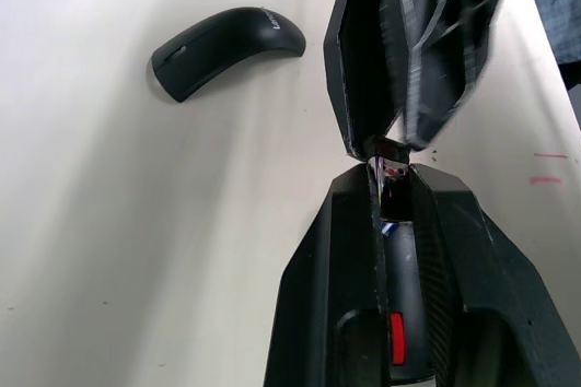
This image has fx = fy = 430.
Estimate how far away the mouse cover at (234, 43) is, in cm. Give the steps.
Actual span ≈ 10.5 cm
Edge pixels: (154, 75), (291, 22)
Span in pixels = √((291 − 154)² + (75 − 22)²) = 147 px
Depth = focal length × actual span / span in pixels = 430 × 10.5 / 147 = 30.7 cm
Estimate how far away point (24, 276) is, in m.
0.218
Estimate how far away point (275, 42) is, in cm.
31.6
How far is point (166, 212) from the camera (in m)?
0.243
